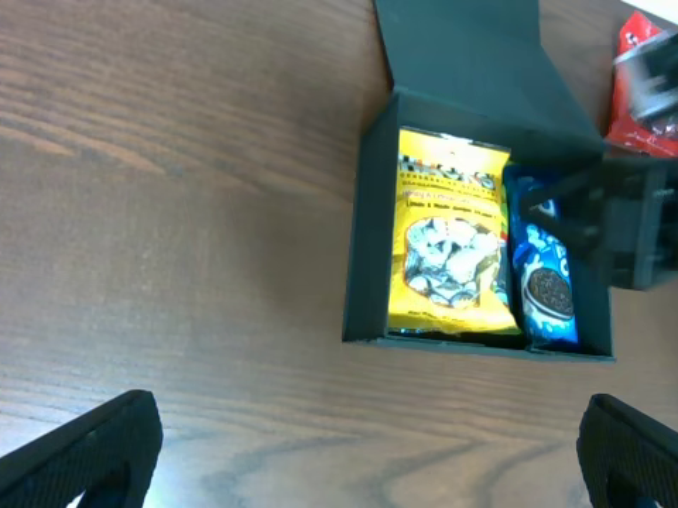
Would turning the camera to the left make the box seen at [480, 91] drift toward the edge of the frame? yes
In a list sorted by decreasing x-coordinate, would an object exactly at the image centre come after or before the box seen at [480, 91]? after
